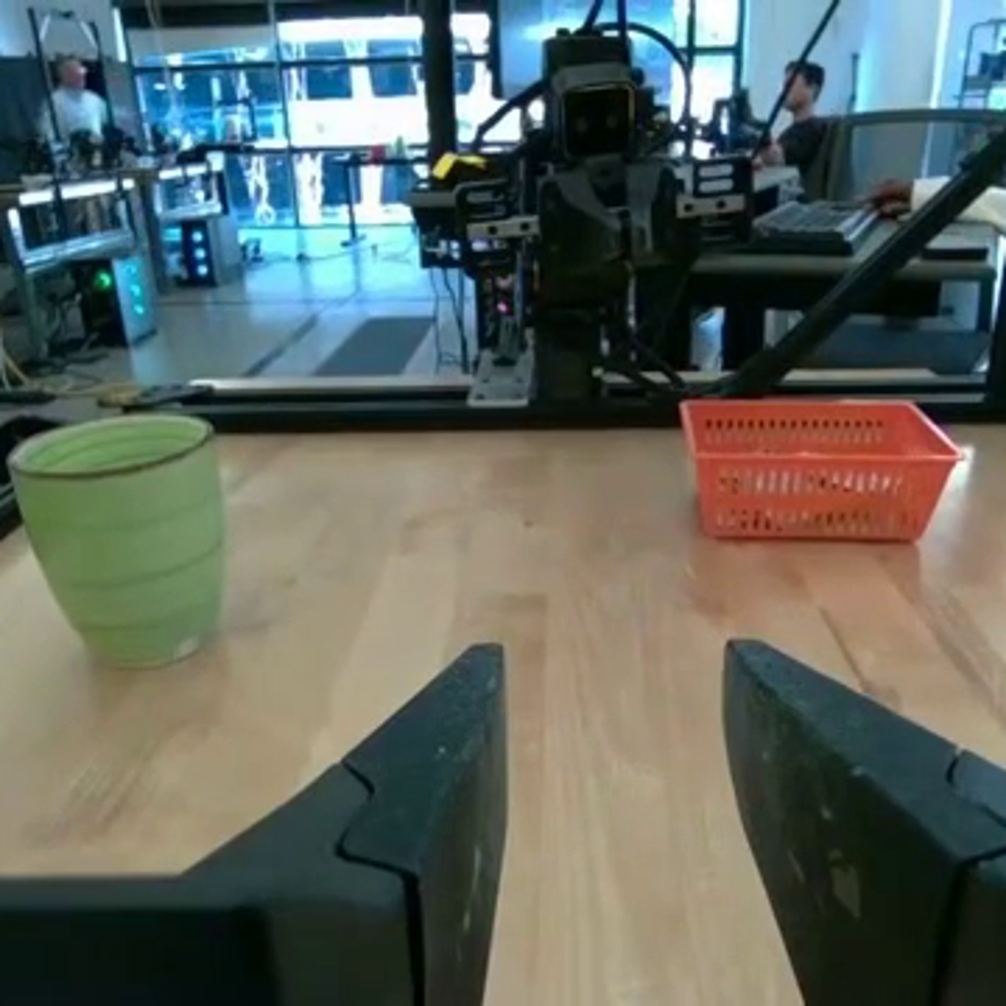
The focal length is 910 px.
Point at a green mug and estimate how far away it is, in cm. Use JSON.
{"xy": [115, 476], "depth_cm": 37.7}
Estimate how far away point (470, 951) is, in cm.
7.9
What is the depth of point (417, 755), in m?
0.08
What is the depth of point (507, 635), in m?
0.45
